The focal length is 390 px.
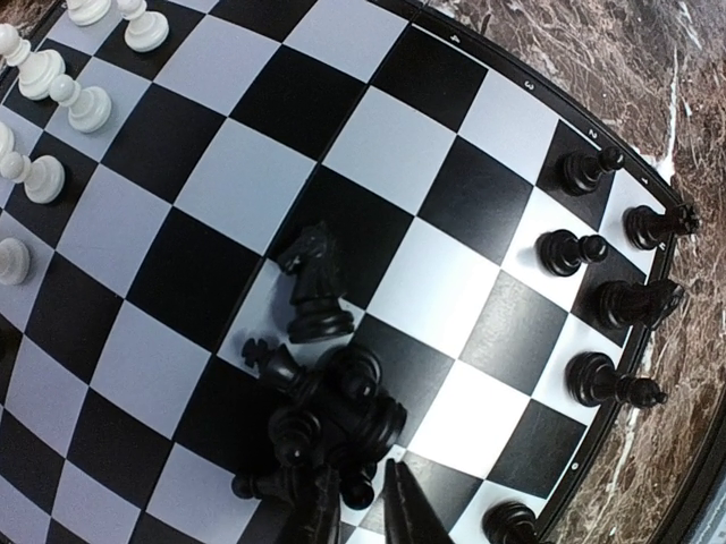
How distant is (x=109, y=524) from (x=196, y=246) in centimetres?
10.4

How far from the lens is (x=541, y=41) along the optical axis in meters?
0.14

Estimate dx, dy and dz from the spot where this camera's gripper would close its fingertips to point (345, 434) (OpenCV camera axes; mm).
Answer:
(-4, -12, 3)

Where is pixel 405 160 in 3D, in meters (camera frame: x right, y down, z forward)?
(0.016, -0.034, 0.114)

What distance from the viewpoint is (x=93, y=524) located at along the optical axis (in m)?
0.10

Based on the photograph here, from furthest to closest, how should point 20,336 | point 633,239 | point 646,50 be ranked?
point 646,50, point 633,239, point 20,336

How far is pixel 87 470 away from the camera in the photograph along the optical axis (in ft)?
0.32

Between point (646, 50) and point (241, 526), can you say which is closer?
point (241, 526)

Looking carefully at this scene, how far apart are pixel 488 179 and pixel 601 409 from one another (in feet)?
0.31

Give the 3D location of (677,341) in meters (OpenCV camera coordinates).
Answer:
(0.161, 0.034, 0.144)

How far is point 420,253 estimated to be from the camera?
113 millimetres

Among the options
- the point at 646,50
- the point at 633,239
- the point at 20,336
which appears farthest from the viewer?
the point at 646,50

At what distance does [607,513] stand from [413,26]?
23.0cm

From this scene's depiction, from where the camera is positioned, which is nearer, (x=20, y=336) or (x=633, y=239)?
(x=20, y=336)

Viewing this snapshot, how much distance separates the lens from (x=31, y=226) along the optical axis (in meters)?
0.10

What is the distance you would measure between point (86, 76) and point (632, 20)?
0.27m

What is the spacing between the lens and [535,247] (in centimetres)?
11.8

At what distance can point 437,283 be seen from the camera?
11.3 centimetres

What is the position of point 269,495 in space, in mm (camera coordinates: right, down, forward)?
(-26, 68, 105)

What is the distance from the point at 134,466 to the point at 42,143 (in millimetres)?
113

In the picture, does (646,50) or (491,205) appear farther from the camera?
(646,50)

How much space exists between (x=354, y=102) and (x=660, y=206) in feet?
0.43

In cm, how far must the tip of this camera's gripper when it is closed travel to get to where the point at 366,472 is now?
0.4

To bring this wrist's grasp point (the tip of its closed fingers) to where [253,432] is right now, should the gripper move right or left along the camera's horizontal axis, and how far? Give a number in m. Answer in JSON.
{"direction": "left", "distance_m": 0.032}

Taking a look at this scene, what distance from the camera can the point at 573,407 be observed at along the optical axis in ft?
0.39

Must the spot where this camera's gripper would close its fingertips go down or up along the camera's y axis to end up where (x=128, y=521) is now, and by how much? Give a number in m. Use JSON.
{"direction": "down", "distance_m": 0.031}

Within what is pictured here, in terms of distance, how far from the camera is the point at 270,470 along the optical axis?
104 mm
